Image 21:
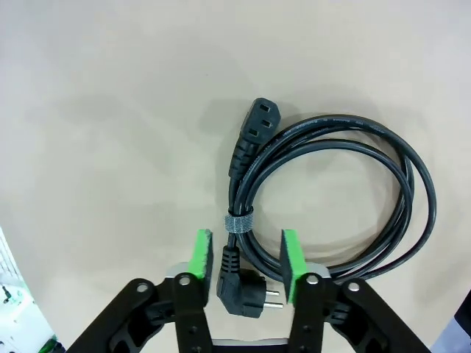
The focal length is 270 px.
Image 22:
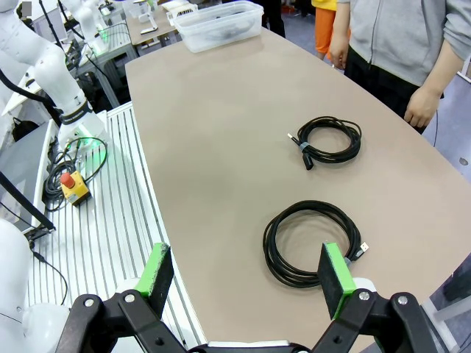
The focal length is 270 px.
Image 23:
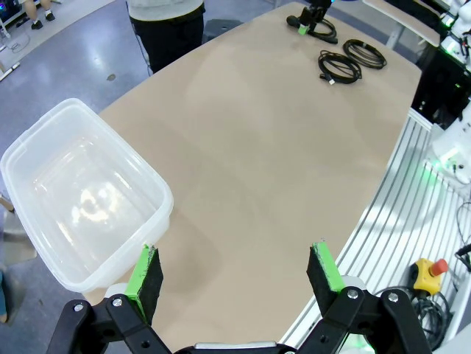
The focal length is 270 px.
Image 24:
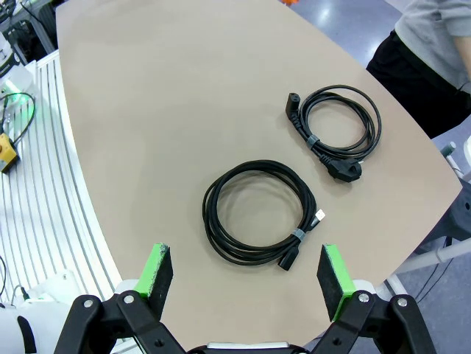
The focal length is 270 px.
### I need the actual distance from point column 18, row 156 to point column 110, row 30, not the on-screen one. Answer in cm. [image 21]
15 centimetres

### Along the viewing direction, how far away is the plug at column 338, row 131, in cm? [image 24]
43 centimetres

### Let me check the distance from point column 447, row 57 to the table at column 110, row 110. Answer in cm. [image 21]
26 centimetres

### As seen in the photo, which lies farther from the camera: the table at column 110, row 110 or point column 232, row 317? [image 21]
Point column 232, row 317

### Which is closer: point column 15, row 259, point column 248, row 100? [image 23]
Point column 248, row 100

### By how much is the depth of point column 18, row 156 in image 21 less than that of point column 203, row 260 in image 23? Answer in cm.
24 centimetres

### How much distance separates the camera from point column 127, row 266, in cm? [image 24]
34 centimetres

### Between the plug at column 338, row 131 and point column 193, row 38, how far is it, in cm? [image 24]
38 centimetres

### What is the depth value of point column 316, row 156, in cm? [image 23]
54 centimetres

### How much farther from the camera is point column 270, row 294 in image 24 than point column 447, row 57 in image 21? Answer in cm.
19 centimetres

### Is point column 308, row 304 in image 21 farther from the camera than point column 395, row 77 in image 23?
No

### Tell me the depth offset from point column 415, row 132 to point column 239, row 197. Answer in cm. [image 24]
-6 centimetres

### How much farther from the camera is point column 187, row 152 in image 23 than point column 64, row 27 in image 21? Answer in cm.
38 centimetres

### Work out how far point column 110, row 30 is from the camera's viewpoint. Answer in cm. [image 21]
15 centimetres

